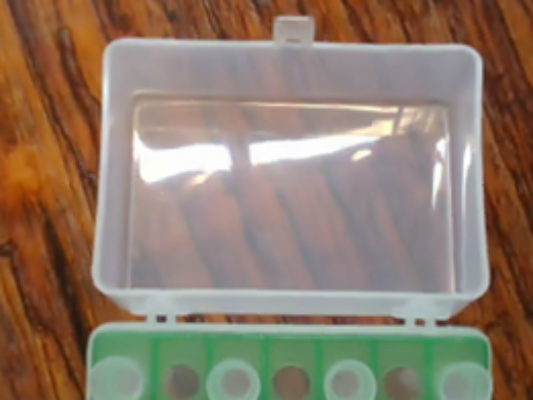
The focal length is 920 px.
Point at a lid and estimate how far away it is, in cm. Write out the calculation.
Location: (301, 129)
Edge pixels: (101, 166), (481, 169)
Size in the image = √((481 - 101)² + (169 - 166)²) = 380 px
Real size ≈ 12.8 cm
Distance = focal length × real size / size in the image = 920 × 12.8 / 380 = 31.0 cm
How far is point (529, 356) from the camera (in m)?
0.417
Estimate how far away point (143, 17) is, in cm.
41.7
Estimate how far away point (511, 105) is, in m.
0.420
